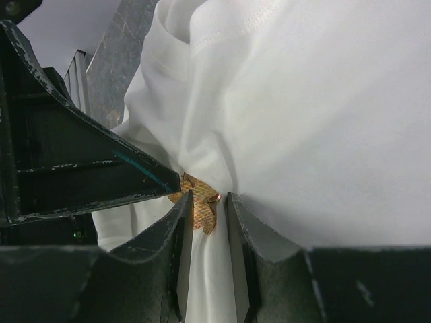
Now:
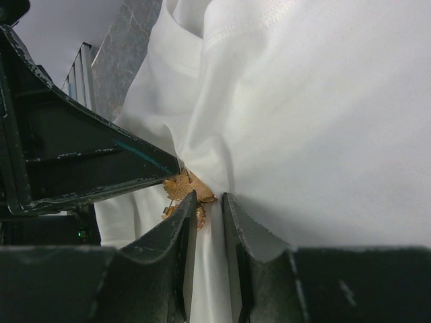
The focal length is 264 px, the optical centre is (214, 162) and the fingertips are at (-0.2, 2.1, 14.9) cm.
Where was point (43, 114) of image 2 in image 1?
[41, 120]
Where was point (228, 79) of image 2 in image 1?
[217, 82]
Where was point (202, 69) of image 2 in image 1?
[191, 74]
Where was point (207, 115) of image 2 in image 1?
[197, 116]
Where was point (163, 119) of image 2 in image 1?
[158, 124]
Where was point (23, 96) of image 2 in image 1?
[21, 99]
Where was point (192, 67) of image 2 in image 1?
[182, 72]
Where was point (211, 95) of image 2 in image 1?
[200, 98]
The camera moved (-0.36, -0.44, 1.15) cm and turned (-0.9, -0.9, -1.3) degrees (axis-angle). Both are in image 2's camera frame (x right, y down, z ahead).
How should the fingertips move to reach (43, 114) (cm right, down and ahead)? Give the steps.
Same point in image 1: (41, 120)
Lens distortion: small
With the camera's turn undone = (41, 120) rotated by (0.9, 0.9, 1.3) degrees = (47, 112)
Parallax in x = 47 - 43 = 4 px, too small to triangulate
Depth by eye ≈ 14.3 cm
Right of the camera = (x - centre x) · depth / focal length = (43 - 214) · 14.3 / 264 = -9.3 cm
Down from the camera = (y - centre y) · depth / focal length = (114 - 162) · 14.3 / 264 = -2.6 cm
Offset = (right, down, depth) - fingertips = (-9.3, -2.6, 14.3) - (-0.2, 2.1, 14.9) = (-9.1, -4.7, -0.6) cm
Between the fingers? no
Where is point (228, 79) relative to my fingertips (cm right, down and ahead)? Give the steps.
Same point in image 1: (217, 82)
Lens distortion: small
With the camera's turn undone = (217, 82) rotated by (0.9, 0.9, 1.3) degrees = (223, 78)
Parallax in x = 223 - 228 = -5 px, too small to triangulate
Depth by eye ≈ 15.5 cm
Right of the camera = (x - centre x) · depth / focal length = (228 - 214) · 15.5 / 264 = 0.8 cm
Down from the camera = (y - centre y) · depth / focal length = (79 - 162) · 15.5 / 264 = -4.9 cm
Offset = (right, down, depth) - fingertips = (0.8, -4.9, 15.5) - (-0.2, 2.1, 14.9) = (1.0, -7.0, 0.6) cm
Between the fingers? no
